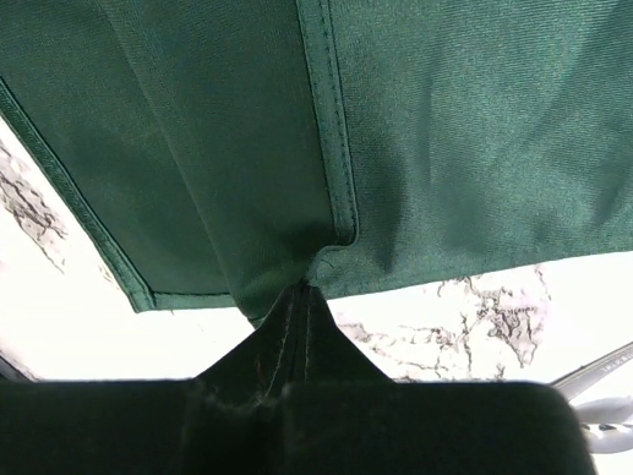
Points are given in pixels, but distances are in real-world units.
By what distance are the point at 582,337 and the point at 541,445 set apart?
188 millimetres

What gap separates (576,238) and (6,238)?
19.0 cm

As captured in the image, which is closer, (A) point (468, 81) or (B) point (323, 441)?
(B) point (323, 441)

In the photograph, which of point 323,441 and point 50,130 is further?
point 50,130

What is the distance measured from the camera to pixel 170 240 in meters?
0.161

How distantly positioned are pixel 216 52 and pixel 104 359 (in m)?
0.140

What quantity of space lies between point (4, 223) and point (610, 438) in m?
0.285

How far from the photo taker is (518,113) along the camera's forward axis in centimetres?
13.2

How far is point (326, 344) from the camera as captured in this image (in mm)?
97

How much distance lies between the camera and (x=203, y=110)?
13.3 centimetres

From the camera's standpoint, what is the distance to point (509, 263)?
16.6 cm

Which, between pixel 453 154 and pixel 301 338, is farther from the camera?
pixel 453 154

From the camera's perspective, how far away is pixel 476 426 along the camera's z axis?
0.032 metres

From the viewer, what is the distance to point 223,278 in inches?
6.78

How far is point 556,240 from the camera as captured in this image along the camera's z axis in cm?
15.9

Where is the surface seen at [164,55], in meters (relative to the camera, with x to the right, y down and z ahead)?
(-0.039, -0.047, 0.123)

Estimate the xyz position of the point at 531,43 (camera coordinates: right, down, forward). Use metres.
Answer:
(0.055, -0.049, 0.120)

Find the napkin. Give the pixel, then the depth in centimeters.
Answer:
(479, 97), 12.9 centimeters
